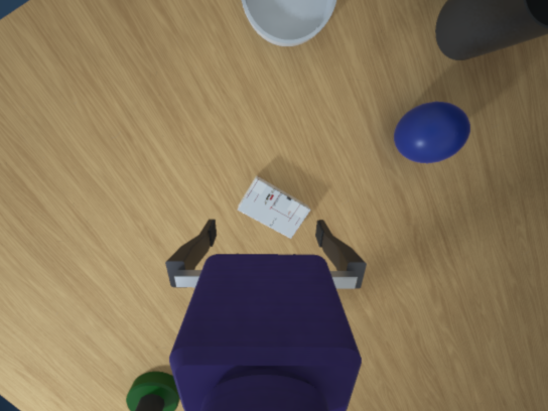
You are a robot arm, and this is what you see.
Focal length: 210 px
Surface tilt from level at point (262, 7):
0°
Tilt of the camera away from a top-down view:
20°
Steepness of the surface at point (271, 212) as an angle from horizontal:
0°
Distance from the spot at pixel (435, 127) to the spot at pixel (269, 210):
0.211 m
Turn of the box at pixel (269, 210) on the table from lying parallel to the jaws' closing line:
31°
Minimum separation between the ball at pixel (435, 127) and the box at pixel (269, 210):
0.135 m
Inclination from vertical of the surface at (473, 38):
2°
